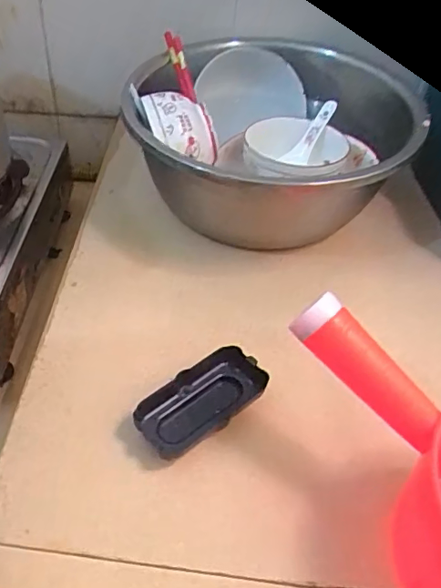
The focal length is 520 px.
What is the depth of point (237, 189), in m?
0.502
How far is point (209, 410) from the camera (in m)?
0.413
